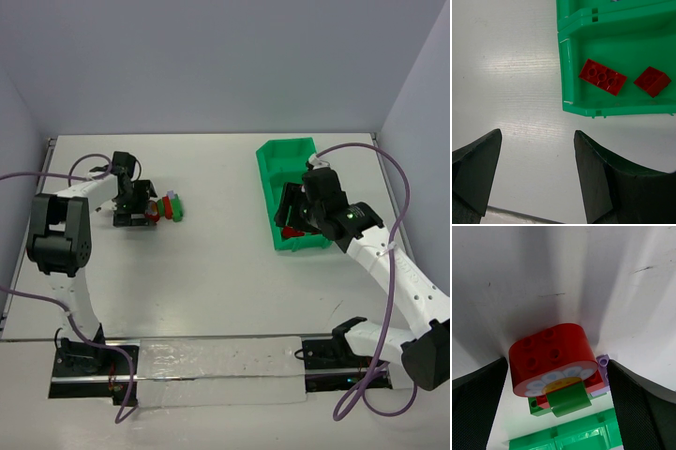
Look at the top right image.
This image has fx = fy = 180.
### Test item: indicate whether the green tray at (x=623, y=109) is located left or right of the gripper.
right

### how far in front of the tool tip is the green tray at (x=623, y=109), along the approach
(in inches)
2.3

